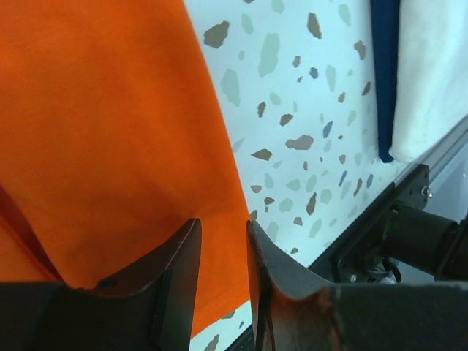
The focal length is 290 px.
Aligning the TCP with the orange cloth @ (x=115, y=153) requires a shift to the left.
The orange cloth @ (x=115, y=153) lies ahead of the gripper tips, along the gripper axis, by 1.6 cm.
